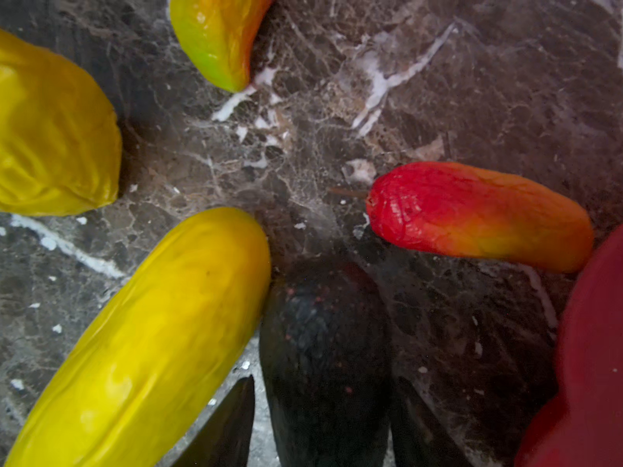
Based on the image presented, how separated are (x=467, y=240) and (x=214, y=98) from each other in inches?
5.29

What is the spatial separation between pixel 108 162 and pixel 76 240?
0.166ft

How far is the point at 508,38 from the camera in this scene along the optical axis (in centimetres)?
13.0

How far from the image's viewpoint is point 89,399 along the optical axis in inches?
3.11

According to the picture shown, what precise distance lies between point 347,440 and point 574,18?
205 millimetres

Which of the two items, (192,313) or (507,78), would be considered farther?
(507,78)

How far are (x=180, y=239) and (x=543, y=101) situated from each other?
178 millimetres

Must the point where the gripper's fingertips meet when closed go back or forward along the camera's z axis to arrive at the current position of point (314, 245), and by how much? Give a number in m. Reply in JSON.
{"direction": "forward", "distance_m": 0.039}

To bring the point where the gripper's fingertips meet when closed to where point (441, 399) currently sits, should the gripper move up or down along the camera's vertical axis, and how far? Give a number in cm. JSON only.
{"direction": "down", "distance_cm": 2.4}

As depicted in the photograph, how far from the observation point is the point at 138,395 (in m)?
0.08

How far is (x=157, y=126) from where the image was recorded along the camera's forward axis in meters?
0.14

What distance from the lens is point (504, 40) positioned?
130 mm

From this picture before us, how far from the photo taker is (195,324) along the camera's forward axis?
0.09 meters

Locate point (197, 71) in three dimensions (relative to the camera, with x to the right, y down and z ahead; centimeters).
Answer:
(-5.9, -7.8, 13.9)

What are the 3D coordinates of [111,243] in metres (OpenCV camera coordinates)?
(-0.103, 0.005, 0.139)

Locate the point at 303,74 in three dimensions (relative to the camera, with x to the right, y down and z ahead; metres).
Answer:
(-0.004, -0.076, 0.135)

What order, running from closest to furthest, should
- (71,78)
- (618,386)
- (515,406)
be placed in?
(618,386) → (71,78) → (515,406)

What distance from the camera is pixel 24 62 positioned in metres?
0.09

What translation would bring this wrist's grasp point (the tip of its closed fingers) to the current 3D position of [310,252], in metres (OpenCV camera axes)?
(-0.002, -0.043, 0.039)

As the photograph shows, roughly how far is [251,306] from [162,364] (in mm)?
32

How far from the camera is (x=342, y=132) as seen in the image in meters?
0.13

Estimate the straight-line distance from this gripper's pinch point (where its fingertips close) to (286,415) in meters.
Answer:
0.01

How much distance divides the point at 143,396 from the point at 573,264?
0.511 ft

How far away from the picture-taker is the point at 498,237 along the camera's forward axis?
98 millimetres

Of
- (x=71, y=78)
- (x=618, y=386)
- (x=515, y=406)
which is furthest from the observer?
(x=515, y=406)

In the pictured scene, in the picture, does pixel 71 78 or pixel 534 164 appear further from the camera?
pixel 534 164
